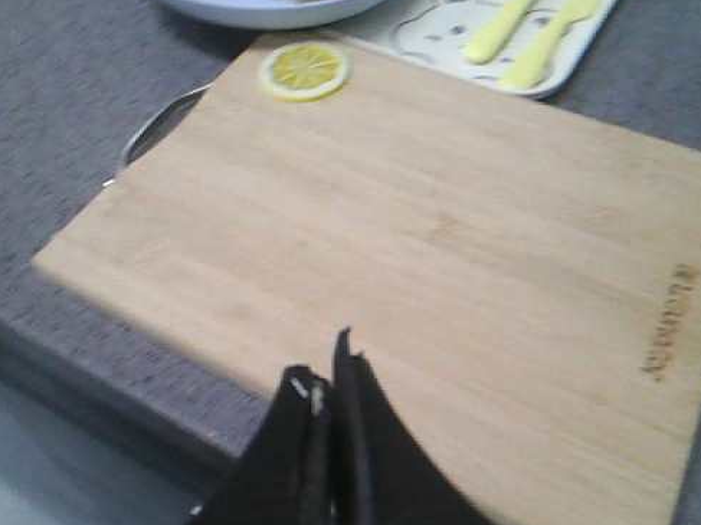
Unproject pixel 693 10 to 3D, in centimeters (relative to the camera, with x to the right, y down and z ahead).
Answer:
(24.7, -18.2, 52.1)

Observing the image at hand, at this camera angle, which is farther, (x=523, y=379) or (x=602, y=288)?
(x=602, y=288)

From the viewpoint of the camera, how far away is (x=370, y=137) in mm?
428

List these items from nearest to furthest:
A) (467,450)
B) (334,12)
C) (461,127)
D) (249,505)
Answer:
(249,505) → (467,450) → (461,127) → (334,12)

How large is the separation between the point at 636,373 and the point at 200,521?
29.8cm

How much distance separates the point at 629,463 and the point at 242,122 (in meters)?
0.28

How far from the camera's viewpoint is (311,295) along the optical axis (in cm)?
36.2

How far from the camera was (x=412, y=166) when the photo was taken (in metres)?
0.41

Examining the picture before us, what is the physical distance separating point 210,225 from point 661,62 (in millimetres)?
325

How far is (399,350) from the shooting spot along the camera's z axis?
0.34 m

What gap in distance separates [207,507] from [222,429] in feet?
0.89

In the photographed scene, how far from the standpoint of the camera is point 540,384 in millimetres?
330

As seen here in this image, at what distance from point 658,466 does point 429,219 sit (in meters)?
0.16

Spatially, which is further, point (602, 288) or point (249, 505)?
point (602, 288)

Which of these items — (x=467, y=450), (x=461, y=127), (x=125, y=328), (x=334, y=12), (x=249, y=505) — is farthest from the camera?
(x=334, y=12)

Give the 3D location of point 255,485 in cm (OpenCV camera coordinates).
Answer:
(-1.1, 2.4, 7.9)

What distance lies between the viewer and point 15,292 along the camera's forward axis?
38.5 centimetres

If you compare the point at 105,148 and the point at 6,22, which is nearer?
the point at 105,148

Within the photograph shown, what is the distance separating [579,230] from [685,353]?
8.0cm

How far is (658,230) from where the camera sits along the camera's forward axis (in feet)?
1.25

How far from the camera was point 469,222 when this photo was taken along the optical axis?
387mm

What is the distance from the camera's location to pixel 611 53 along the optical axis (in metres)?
0.49

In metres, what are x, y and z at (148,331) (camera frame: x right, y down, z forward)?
(-0.102, 0.035, 0.359)
